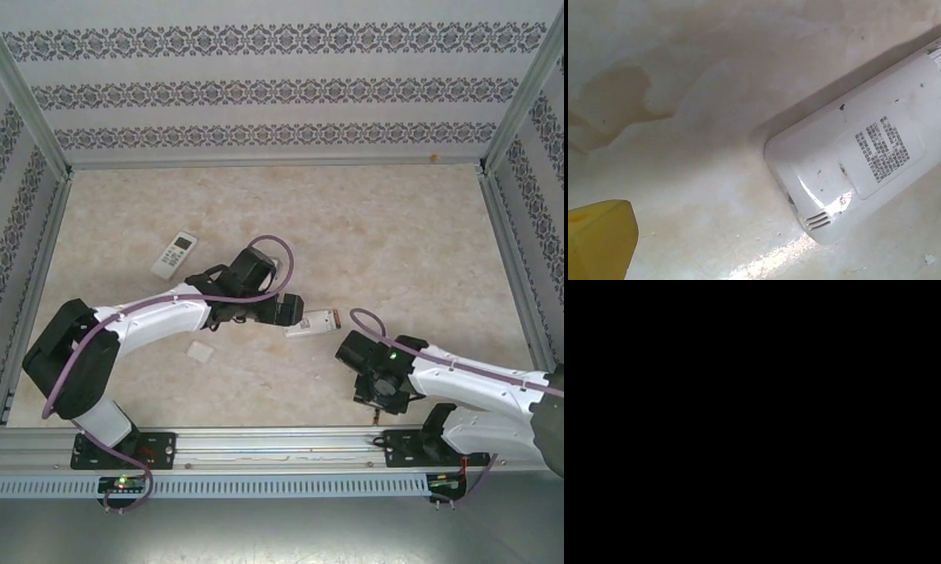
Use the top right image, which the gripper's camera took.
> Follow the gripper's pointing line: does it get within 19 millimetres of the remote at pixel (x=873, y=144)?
No.
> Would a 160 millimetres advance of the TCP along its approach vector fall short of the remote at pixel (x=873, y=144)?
No.
